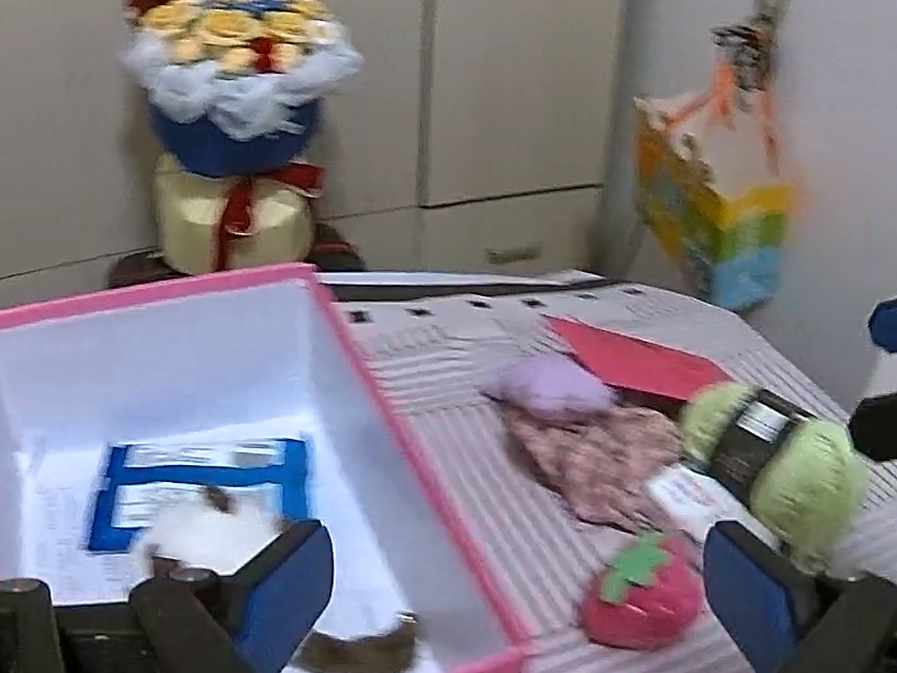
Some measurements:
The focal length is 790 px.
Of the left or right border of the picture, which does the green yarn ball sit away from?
Left

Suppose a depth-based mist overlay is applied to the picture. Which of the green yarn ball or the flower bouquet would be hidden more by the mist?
The flower bouquet

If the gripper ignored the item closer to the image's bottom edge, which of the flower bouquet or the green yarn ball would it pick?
The flower bouquet

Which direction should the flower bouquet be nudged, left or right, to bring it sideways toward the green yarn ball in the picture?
Right

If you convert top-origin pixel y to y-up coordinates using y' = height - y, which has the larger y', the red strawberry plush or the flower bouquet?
The flower bouquet

